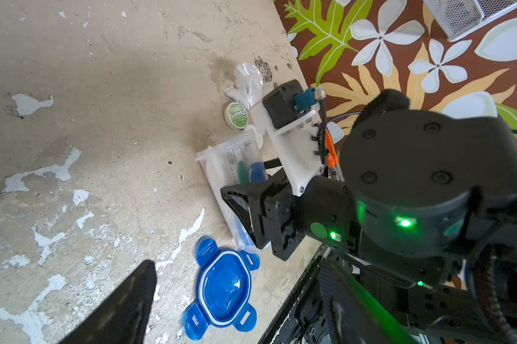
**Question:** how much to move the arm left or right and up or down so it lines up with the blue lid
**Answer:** 2.7 centimetres to the left and 21.3 centimetres down in the gripper's frame.

